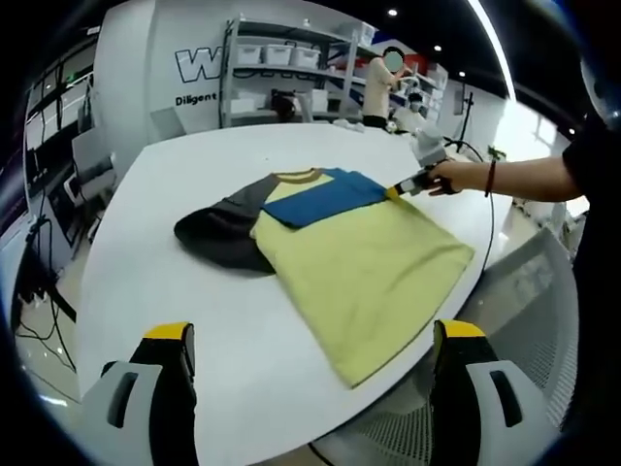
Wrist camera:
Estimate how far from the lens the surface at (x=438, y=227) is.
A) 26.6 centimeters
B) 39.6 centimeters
B)

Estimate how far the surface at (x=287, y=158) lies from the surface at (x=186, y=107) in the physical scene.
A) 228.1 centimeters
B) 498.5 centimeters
A)

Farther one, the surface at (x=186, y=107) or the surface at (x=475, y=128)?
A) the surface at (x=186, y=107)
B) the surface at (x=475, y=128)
B)

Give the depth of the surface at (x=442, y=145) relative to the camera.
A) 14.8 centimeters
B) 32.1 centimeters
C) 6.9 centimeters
B)

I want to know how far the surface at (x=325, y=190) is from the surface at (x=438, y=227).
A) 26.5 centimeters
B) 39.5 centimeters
A)

